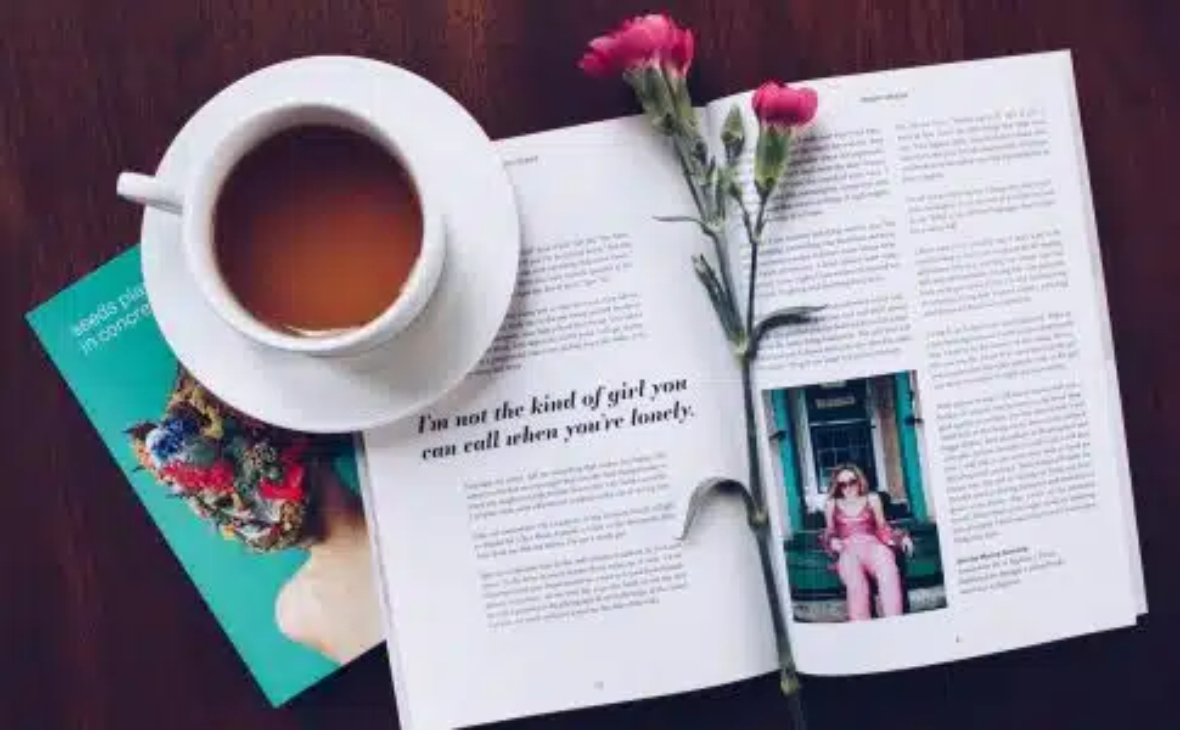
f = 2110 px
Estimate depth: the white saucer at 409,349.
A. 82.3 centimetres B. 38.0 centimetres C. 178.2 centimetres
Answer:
A. 82.3 centimetres
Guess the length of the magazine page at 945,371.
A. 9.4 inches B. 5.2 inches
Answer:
A. 9.4 inches
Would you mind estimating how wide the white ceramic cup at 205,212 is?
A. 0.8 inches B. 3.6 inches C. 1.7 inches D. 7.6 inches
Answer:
B. 3.6 inches
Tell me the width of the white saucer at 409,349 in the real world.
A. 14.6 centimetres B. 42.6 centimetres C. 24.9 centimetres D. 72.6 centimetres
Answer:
A. 14.6 centimetres
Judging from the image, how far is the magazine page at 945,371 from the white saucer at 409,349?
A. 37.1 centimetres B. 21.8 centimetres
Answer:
B. 21.8 centimetres
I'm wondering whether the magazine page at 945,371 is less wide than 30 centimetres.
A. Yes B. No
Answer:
A. Yes
